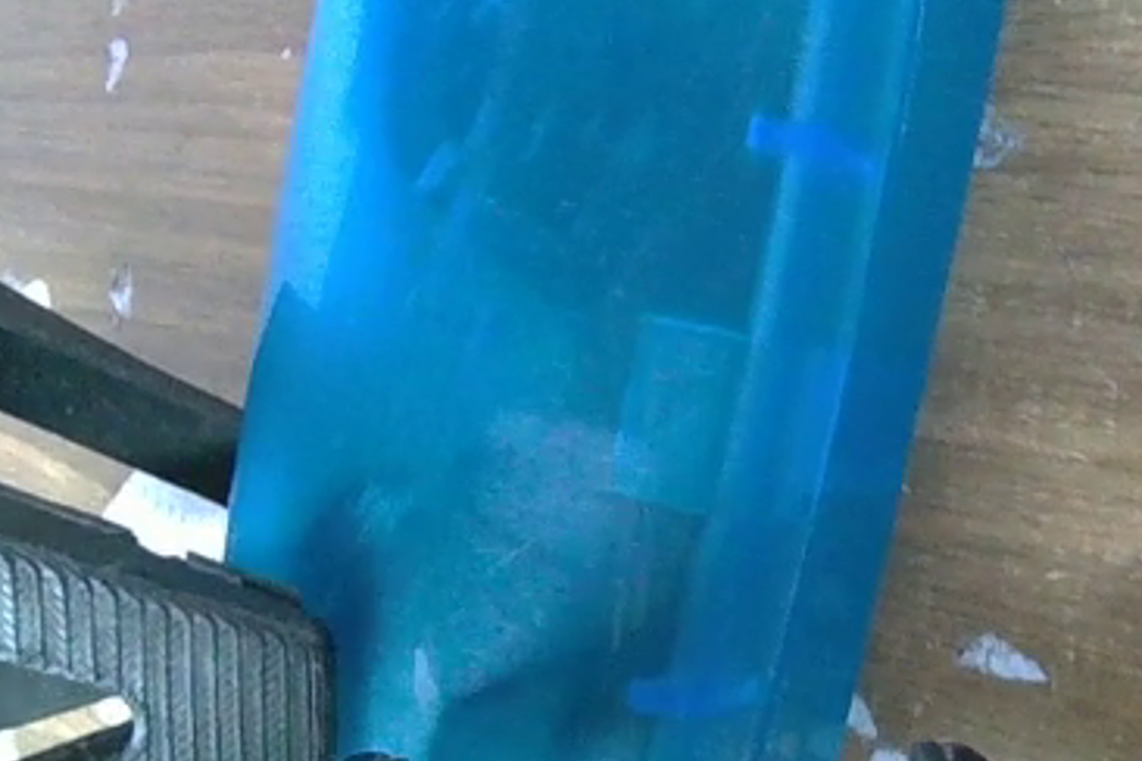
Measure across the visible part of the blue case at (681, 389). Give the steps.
Physical size ~ 6.4 cm
Endpoints: (270, 307), (909, 435)
Apparent size = sqrt((909 - 270)**2 + (435 - 307)**2) = 652 px
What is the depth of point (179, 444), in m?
0.137
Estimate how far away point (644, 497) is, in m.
0.100
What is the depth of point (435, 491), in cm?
11.0
